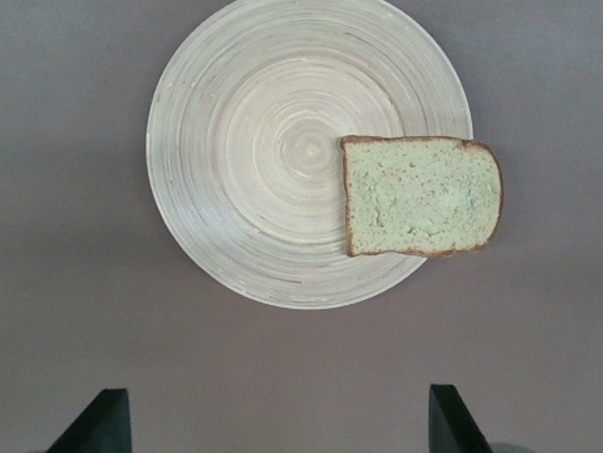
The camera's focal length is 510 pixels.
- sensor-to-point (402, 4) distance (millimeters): 461
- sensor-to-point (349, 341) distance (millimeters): 557
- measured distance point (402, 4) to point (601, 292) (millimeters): 362
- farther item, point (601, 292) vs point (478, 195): point (601, 292)
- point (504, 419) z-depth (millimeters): 575
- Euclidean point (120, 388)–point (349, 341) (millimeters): 259
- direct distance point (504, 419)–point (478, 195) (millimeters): 289
